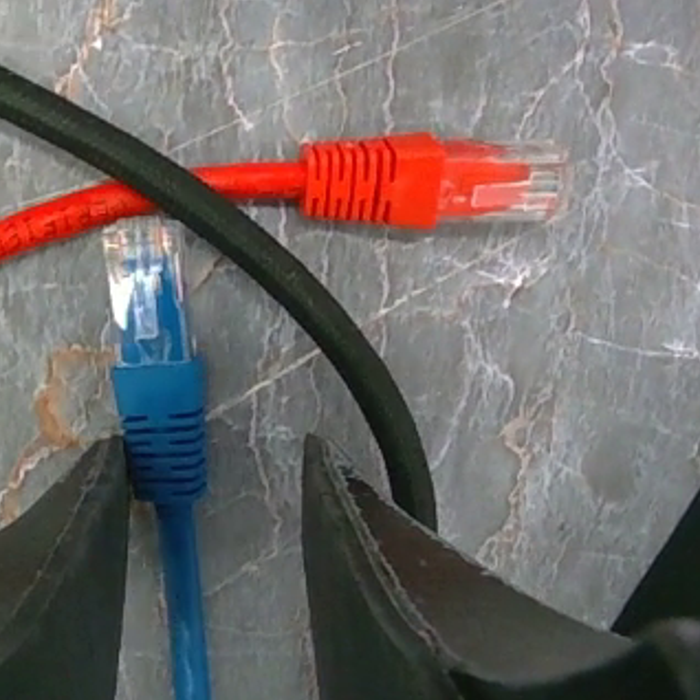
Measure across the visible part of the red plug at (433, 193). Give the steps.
Physical size: about 1.4 cm
Edge pixels: (433, 137), (433, 225)
Size in pixels = 225 - 137 = 88 px
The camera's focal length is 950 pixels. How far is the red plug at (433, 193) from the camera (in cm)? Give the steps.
Distance from the camera = focal length * physical size / size in pixels = 950 * 1.4 / 88 = 15.1 cm
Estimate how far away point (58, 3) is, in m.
0.141
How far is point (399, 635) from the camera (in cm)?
7.4
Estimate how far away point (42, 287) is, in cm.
14.7
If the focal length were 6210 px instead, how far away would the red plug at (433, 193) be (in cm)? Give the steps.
Distance from the camera = focal length * physical size / size in pixels = 6210 * 1.4 / 88 = 98.8 cm
